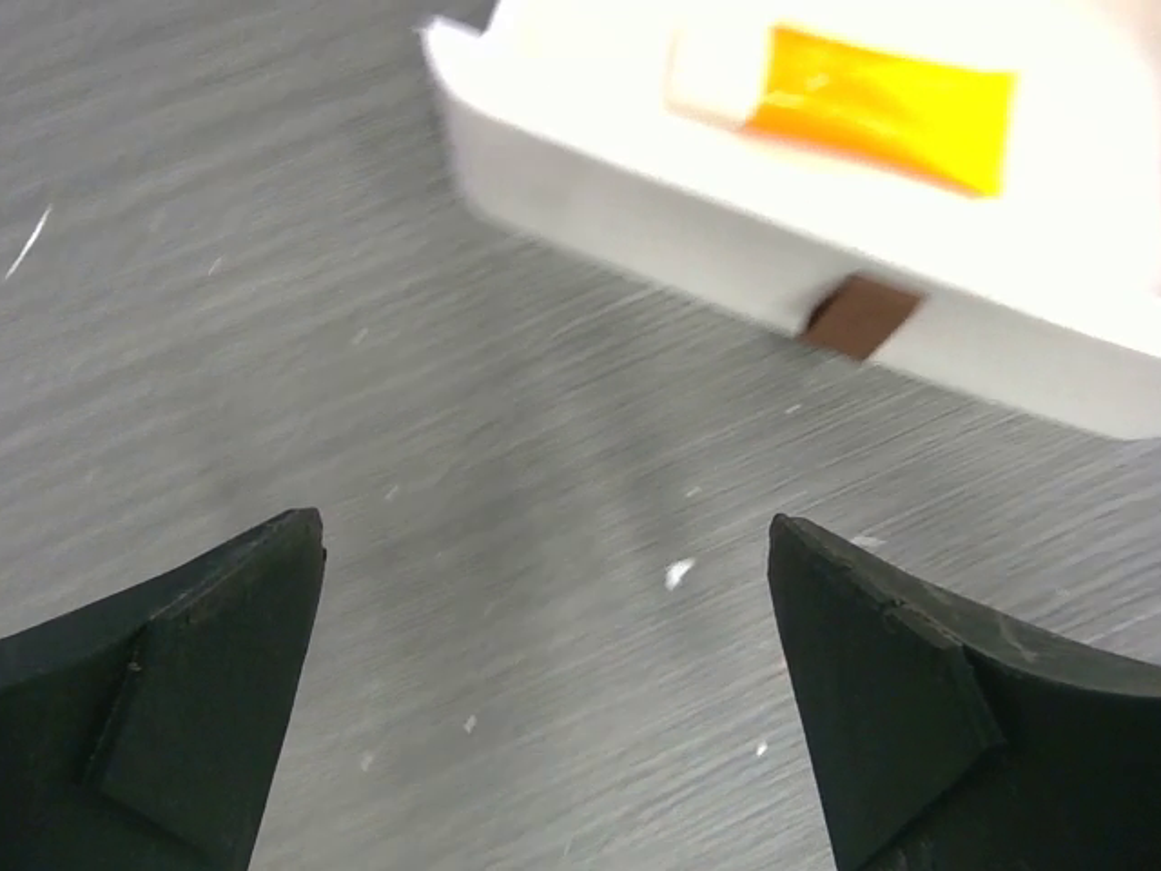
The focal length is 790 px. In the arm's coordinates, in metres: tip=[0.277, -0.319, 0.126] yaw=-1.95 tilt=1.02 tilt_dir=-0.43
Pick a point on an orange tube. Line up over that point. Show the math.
Orange tube: pixel (906, 113)
Where the gripper would land: (524, 544)
Offset right in the picture ≈ 0.122 m
Offset up in the picture ≈ 0.137 m
Picture right, in the arm's axes = (cos(yaw), sin(yaw)) = (cos(-1.95), sin(-1.95)) = (-0.370, -0.929)
Picture up, in the arm's axes = (-sin(yaw), cos(yaw)) = (0.929, -0.370)
Move = offset right · picture right + offset up · picture up = 0.122 · (-0.370, -0.929) + 0.137 · (0.929, -0.370) = (0.082, -0.164) m
New position = tip + move = (0.277, -0.319) + (0.082, -0.164) = (0.359, -0.483) m
Length of the move = √(0.082² + (-0.164)²) = 0.183 m
Lined up before moving (within 0.02 m)? 0.183 ≥ 0.02, so no
